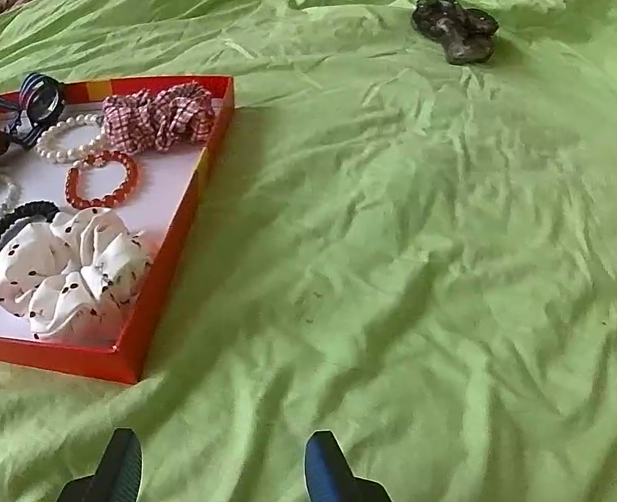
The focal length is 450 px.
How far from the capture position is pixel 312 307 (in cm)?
22.0

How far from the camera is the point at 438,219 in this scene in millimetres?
272

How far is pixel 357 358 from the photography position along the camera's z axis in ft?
0.65

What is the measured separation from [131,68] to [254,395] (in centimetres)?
38.6

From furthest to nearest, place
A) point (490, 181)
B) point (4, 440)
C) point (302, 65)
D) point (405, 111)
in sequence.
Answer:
point (302, 65) > point (405, 111) > point (490, 181) > point (4, 440)

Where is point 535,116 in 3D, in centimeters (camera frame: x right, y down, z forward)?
(21.7, -13.2, 37.3)

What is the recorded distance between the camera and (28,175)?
0.955ft

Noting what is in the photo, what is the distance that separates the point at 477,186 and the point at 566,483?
201mm

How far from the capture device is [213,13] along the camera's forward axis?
1.732 feet

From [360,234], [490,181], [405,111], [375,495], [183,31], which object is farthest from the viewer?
[183,31]

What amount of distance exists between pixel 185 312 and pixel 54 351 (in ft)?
0.22

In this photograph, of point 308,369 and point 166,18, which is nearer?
point 308,369

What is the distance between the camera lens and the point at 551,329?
21.8cm

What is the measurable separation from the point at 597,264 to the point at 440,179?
0.12m

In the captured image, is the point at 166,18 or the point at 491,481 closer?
the point at 491,481

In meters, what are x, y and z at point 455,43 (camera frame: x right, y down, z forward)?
(0.162, -0.220, 0.422)

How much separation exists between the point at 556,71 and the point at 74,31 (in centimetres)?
60.2

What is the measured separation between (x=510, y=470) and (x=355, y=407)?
75 mm

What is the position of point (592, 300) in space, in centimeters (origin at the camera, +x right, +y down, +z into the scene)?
(17.5, 2.1, 23.3)

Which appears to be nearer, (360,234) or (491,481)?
(491,481)

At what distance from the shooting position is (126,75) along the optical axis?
413 millimetres

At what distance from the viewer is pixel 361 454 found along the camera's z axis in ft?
0.55

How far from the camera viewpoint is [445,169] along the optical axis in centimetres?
30.5
